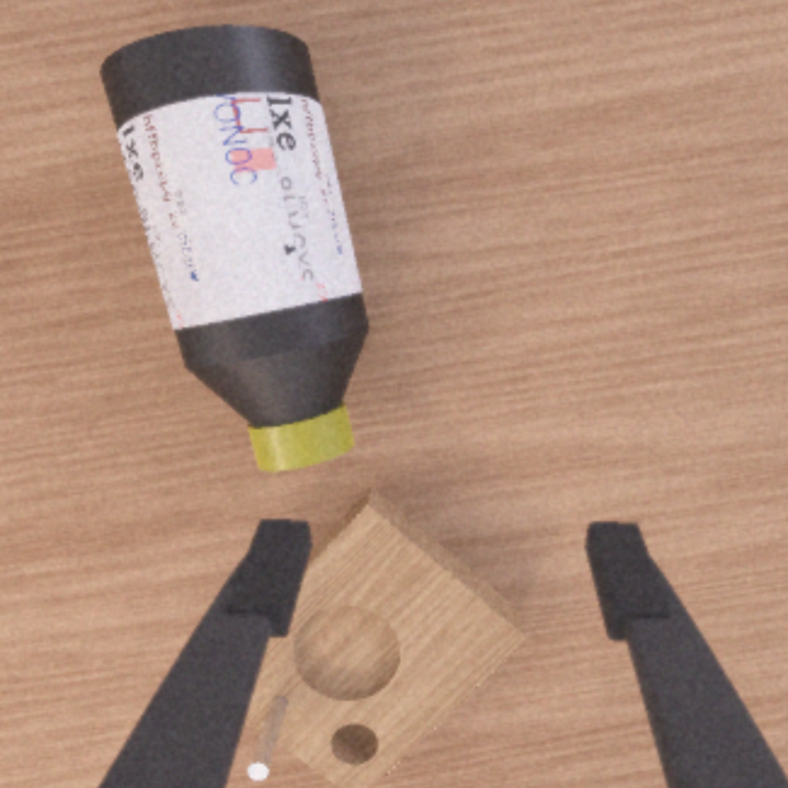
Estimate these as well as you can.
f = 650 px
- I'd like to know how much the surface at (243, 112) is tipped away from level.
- 24°
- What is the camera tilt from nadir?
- 11°
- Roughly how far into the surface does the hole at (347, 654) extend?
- 0.2 in
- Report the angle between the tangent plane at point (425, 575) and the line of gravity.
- 89°
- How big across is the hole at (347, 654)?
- 1.5 in
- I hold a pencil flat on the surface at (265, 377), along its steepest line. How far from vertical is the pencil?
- 57°
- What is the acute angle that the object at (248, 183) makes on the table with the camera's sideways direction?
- 78°
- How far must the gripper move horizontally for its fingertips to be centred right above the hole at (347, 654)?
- 3.4 in
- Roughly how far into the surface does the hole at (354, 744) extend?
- 0.4 in
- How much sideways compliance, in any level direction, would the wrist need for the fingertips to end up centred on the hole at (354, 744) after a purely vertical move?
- 4.8 in
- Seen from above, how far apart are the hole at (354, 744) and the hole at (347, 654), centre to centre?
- 1.4 in
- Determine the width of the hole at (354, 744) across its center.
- 0.7 in
